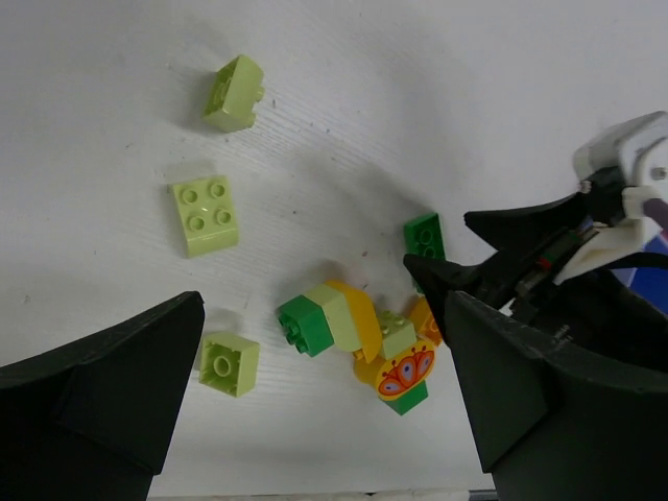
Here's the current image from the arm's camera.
Grasp planning: width of the square green lego at pixel (231,357)? [meters] No need to be exact. -> 0.04 metres
